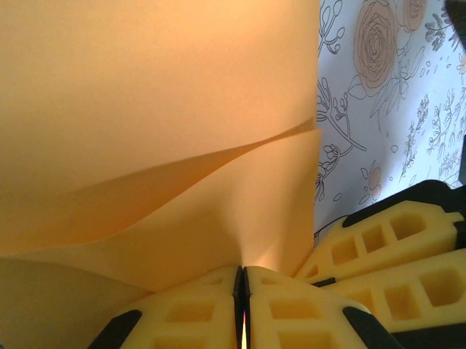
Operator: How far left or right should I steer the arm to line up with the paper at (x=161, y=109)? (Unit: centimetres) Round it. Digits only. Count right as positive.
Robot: -2
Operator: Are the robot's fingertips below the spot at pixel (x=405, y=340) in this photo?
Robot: no
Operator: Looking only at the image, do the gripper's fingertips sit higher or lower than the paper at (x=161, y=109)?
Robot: lower
